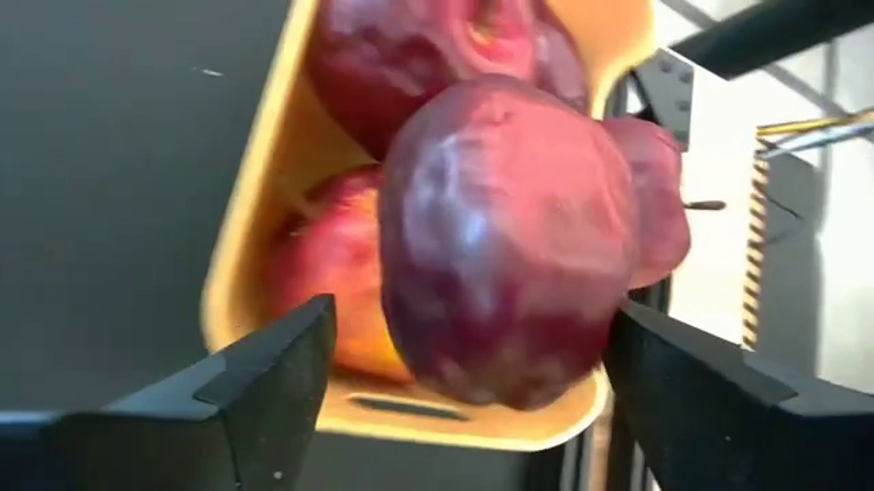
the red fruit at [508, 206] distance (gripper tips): 3.4 cm
